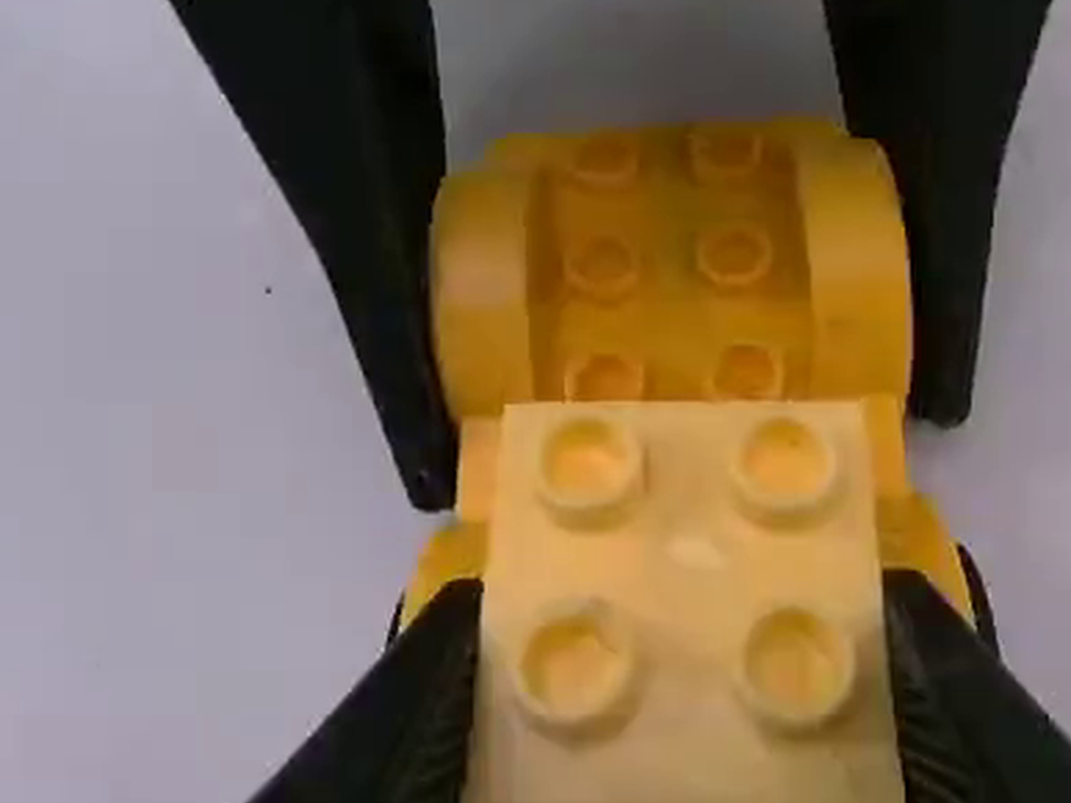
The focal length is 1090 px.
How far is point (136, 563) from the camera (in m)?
0.148
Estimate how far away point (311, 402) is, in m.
0.160
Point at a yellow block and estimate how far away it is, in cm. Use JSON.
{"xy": [679, 699], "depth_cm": 8.2}
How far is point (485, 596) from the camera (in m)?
0.086
